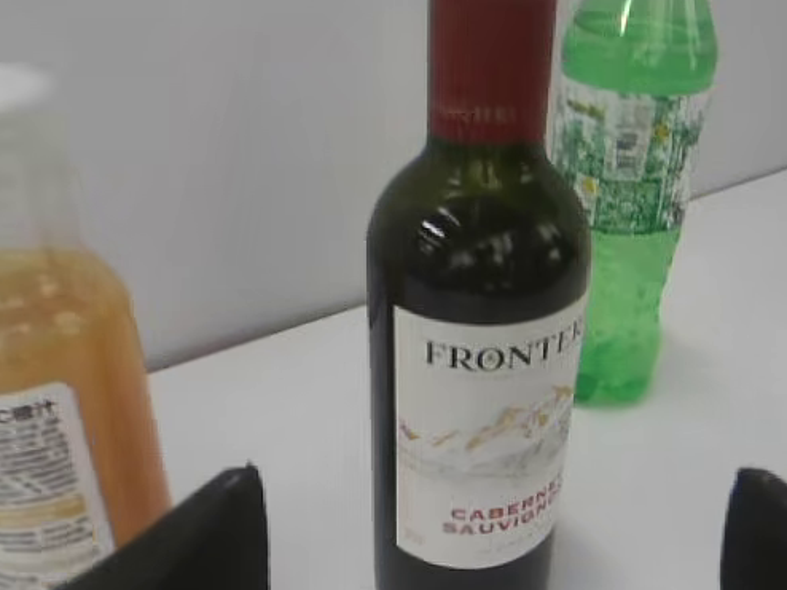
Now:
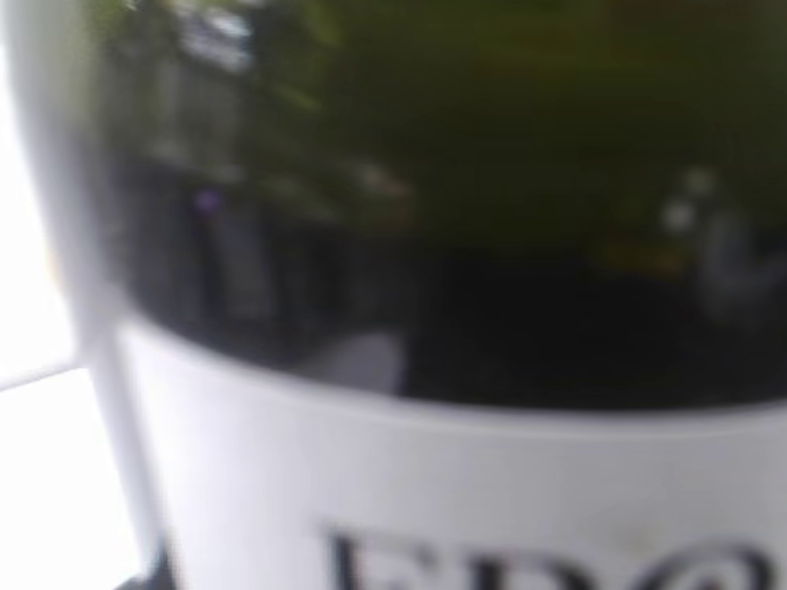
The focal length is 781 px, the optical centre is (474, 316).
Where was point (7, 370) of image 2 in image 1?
out of view
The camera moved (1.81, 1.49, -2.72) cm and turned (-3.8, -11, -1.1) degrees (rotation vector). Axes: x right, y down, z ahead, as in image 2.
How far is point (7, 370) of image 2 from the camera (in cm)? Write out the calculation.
In image 1: out of view, so can't triangulate
Estimated depth ~ 40.1 cm
